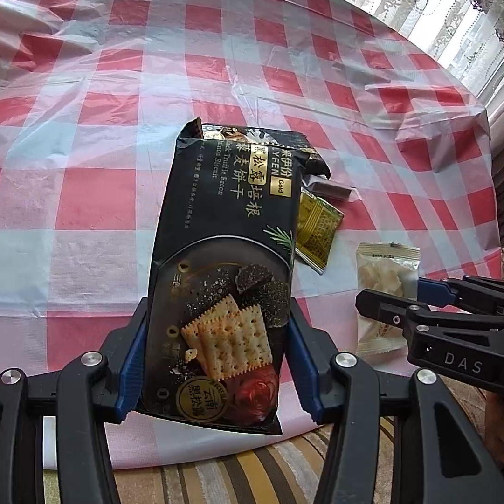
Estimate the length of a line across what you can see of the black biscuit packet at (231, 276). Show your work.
Physical size ≈ 5.1 cm
Endpoints: (151, 264), (290, 286)
Size in the image = √((290 − 151)² + (286 − 264)²) = 141 px
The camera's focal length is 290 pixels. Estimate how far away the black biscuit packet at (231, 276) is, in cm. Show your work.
Distance from the camera = focal length × physical size ÷ size in the image = 290 × 5.1 ÷ 141 = 10.5 cm
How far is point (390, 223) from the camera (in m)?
0.271
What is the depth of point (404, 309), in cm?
14.0
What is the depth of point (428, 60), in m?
0.384
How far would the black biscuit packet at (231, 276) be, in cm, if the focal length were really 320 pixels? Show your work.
Distance from the camera = focal length × physical size ÷ size in the image = 320 × 5.1 ÷ 141 = 11.6 cm
